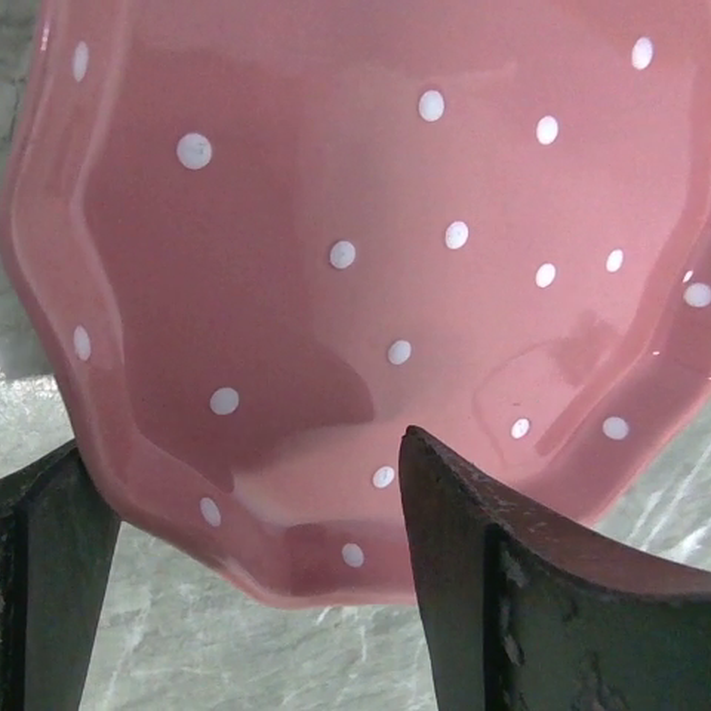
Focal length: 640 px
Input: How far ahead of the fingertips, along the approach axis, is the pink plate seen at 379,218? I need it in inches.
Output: Around 1.5 inches
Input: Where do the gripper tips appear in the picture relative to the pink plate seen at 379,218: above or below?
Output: Below
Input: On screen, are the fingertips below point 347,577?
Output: No
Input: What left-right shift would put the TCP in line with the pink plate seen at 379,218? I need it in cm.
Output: Right: 2.7 centimetres
